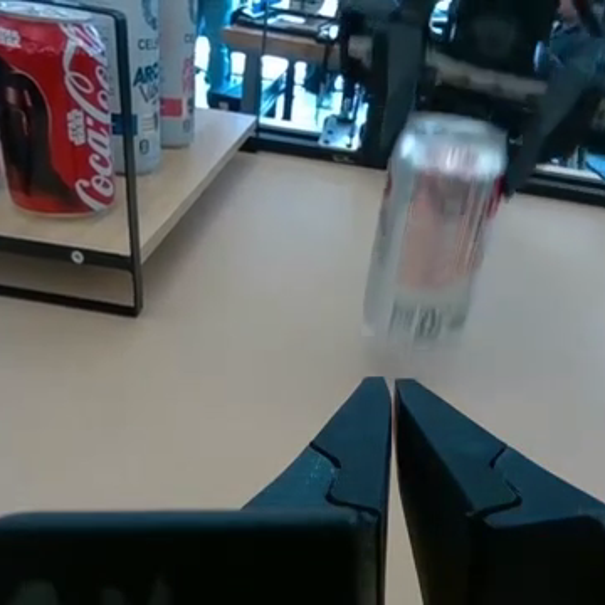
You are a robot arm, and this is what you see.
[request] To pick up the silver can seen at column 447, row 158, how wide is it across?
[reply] about 54 mm
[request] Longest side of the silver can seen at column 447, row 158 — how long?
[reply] about 118 mm
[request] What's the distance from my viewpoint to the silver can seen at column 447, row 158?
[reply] about 250 mm
